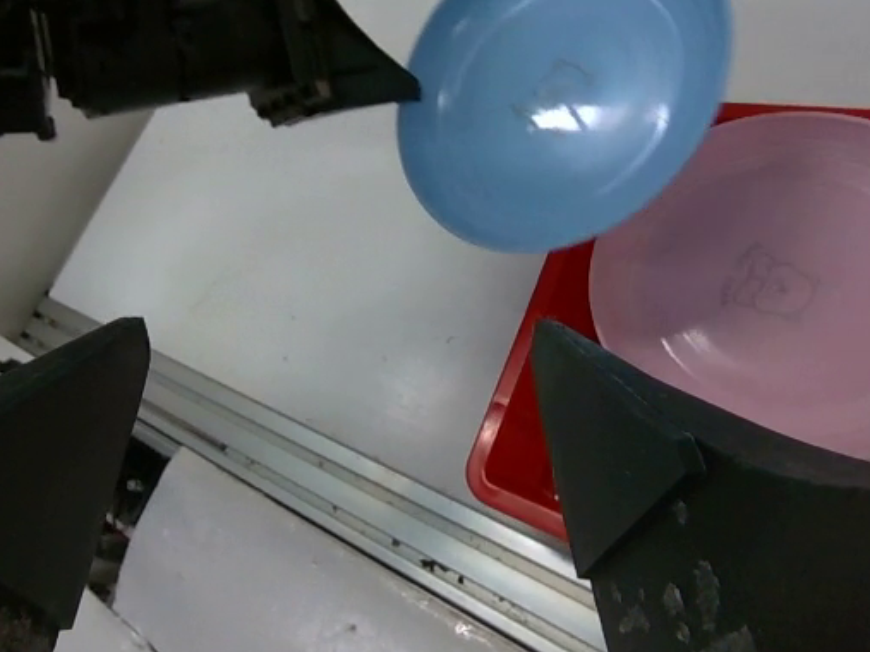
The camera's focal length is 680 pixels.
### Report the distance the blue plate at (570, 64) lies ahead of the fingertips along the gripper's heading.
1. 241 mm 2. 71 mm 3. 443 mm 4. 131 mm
1

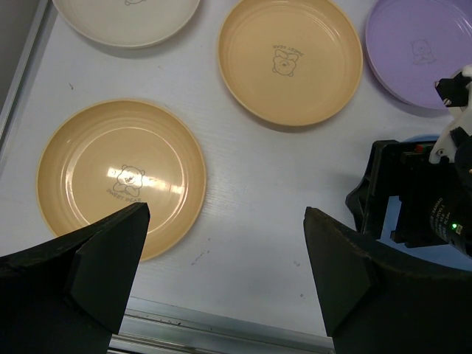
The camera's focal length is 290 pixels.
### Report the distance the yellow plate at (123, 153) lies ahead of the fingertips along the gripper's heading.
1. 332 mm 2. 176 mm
2

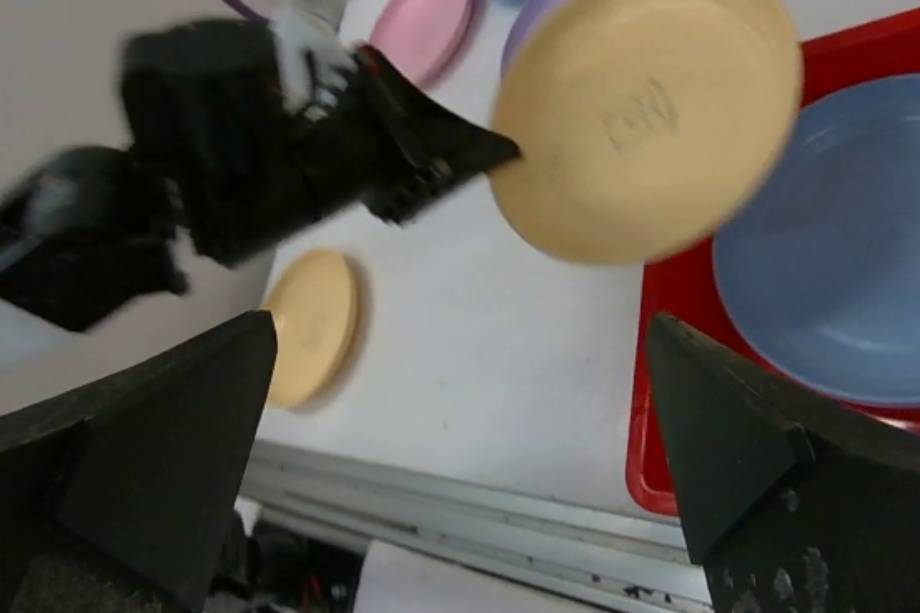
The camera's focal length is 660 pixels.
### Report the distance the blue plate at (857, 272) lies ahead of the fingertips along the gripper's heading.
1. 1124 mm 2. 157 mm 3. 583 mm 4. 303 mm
2

